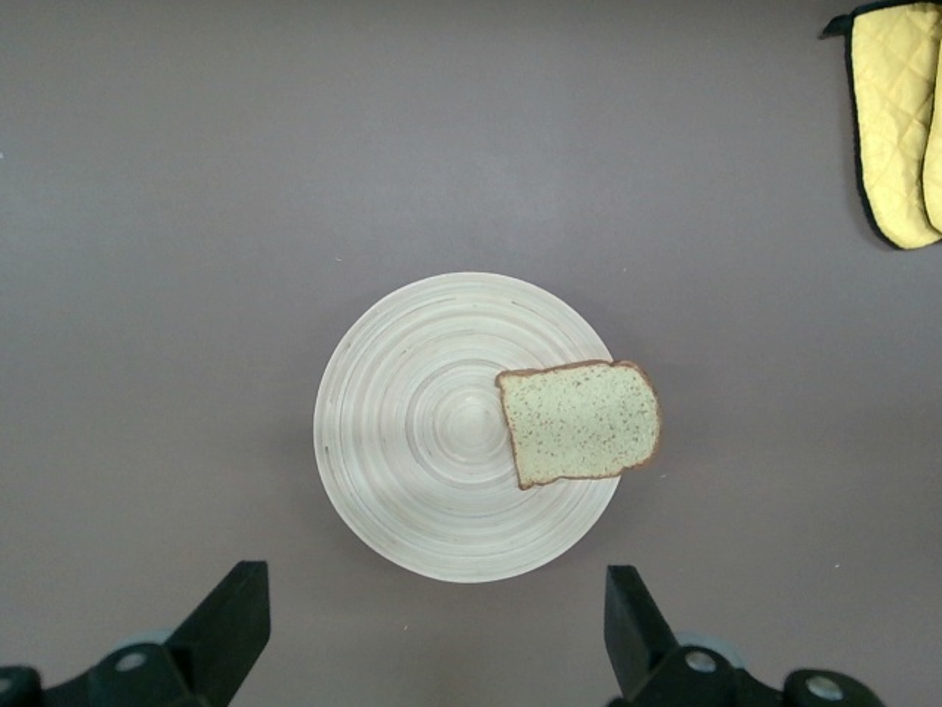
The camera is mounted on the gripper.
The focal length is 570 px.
Q: What advance is still needed to bring the fingertips level with the bread?
Options: 36 cm | 53 cm
A: 36 cm
Q: How far to the left or right of where the gripper is pointing is the bread?
Options: right: 11 cm | left: 11 cm
A: right: 11 cm
Q: Is the plate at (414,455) on the gripper's line, within 3.5 cm?
Options: No | Yes
A: No
Q: Determine the axial distance between the fingertips and the plate.
Options: 40 cm | 22 cm | 12 cm
A: 40 cm
